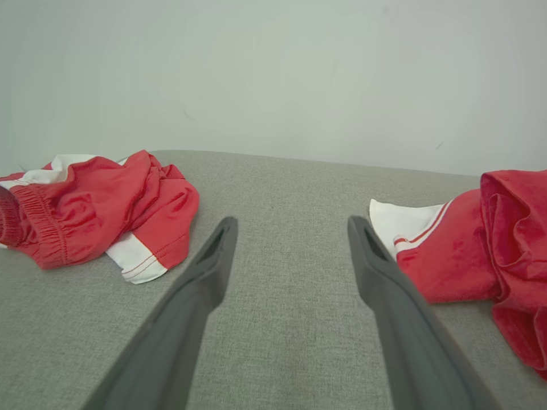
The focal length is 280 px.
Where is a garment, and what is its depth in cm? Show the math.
Position in the image: (536, 244)
Opposite edges: (510, 171), (518, 355)
Size in the image = sqrt((518 - 510)^2 + (355 - 171)^2) = 184 px
Real size ≈ 14.0 cm
Depth = focal length * real size / size in the image = 280 * 14.0 / 184 = 21.3 cm
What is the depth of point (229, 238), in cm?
9.4
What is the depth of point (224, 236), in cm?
9.3
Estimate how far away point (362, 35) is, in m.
0.51
